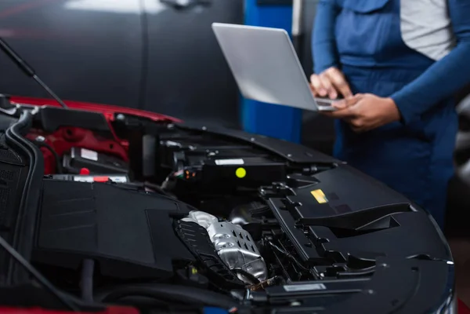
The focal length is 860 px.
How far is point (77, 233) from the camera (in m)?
1.749
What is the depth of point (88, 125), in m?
2.621
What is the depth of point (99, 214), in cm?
184.6
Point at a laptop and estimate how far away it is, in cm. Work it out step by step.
Location: (267, 67)
Edges: (214, 23), (334, 109)
Size in the image = sqrt((334 - 214)^2 + (109 - 23)^2) = 148 px
Actual size ≈ 42.3 cm
Depth = focal length * actual size / size in the image = 860 * 42.3 / 148 = 245.8 cm
